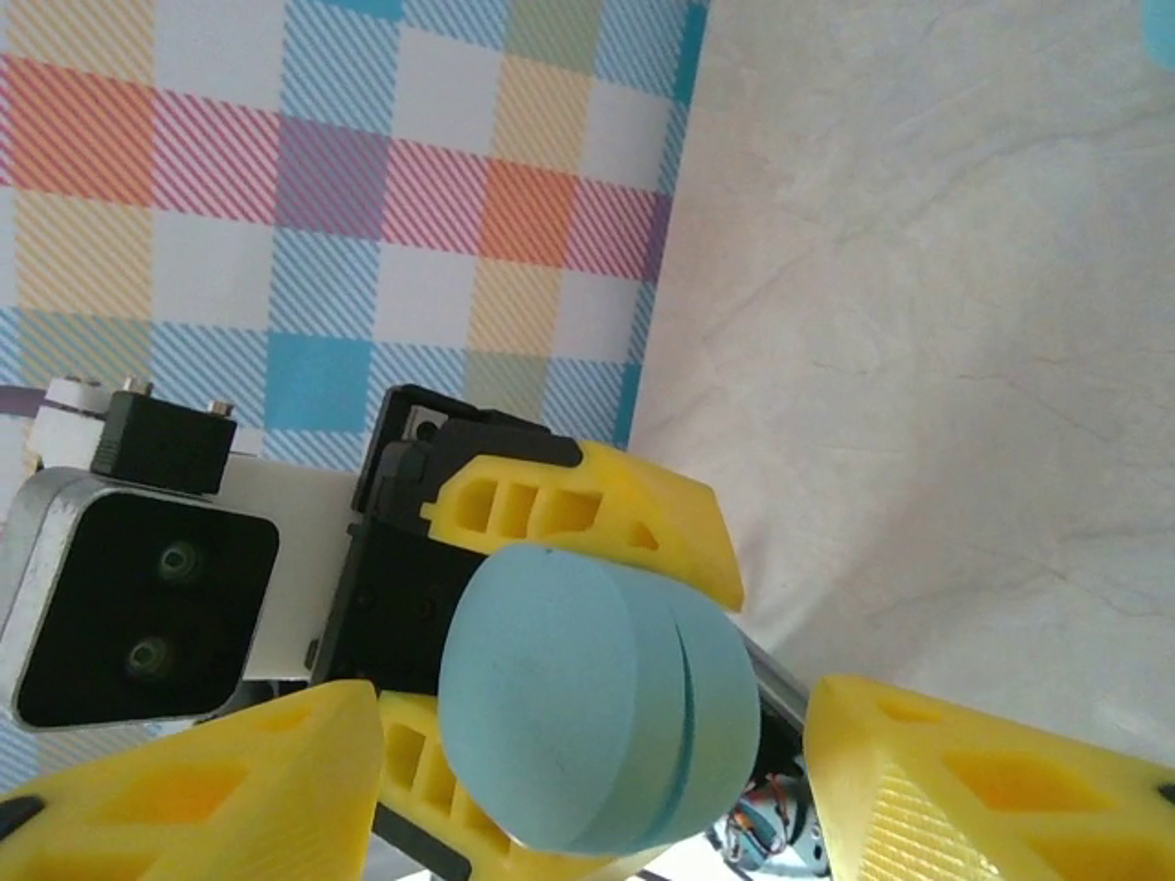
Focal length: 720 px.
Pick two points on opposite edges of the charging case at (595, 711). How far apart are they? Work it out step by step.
Real size ~ 4.7 cm
Edge pixels: (440, 674), (758, 750)
Size in the image = sqrt((758 - 440)**2 + (750 - 674)**2) = 327 px
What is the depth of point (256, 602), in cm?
14.6
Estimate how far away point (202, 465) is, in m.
0.146
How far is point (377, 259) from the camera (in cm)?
63.2
